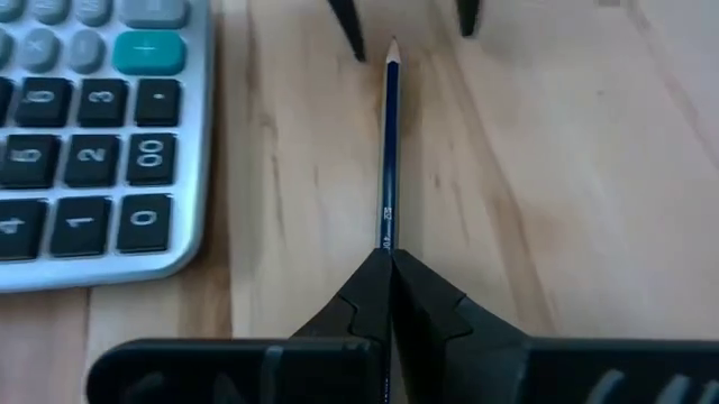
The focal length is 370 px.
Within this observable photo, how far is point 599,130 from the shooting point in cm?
13.7

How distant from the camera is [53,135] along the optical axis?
4.47 inches

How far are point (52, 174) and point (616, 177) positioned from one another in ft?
0.613

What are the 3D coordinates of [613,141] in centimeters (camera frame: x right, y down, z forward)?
(9.4, -2.4, 13.5)

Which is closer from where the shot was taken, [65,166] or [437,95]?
[65,166]

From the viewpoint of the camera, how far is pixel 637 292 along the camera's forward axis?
0.115 meters

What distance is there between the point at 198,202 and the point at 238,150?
28 mm

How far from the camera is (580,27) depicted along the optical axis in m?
0.155

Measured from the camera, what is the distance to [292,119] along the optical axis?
0.452 feet

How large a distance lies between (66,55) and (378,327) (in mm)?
145

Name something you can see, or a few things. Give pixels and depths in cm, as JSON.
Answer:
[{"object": "blue pencil", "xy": [390, 147], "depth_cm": 12.8}]

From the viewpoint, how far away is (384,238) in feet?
0.385

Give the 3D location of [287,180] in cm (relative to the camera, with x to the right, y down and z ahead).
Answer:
(-2.6, -0.9, 12.9)

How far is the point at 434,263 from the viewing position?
0.119 meters

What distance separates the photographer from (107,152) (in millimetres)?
113

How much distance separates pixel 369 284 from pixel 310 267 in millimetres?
42

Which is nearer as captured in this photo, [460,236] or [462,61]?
[460,236]
